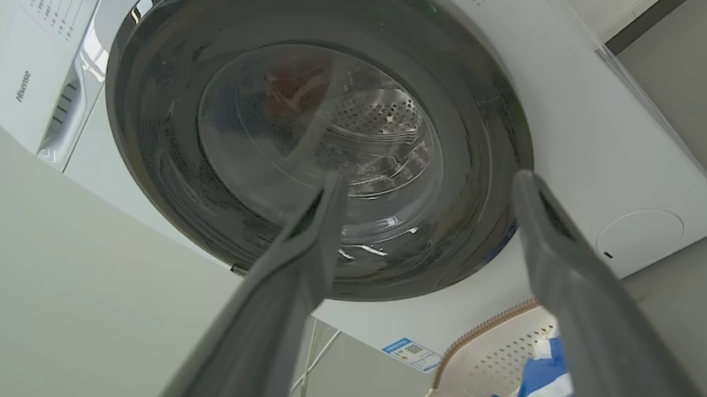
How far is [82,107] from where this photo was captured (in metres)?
0.562

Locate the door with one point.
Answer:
(152, 113)

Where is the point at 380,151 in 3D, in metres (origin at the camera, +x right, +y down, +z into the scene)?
(0.035, -0.064, 0.559)

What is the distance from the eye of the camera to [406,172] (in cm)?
56.3

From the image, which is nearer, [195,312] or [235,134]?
[235,134]

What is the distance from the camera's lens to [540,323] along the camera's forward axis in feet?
1.869

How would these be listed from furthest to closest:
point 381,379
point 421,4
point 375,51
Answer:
point 381,379, point 375,51, point 421,4

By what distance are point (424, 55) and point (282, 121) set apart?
22.9 centimetres

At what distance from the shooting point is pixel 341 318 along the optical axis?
2.504 ft

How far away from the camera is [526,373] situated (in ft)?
1.904

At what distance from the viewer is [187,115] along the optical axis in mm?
525

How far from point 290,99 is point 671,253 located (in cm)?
55.8

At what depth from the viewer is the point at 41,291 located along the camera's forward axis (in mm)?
1178

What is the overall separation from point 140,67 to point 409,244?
0.368 metres

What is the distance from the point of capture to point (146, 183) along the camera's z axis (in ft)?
1.920

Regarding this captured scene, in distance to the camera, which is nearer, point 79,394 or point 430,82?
point 430,82

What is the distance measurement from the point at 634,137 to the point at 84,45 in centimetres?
62.8

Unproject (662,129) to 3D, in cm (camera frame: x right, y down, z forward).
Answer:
(33.8, -7.5, 40.9)
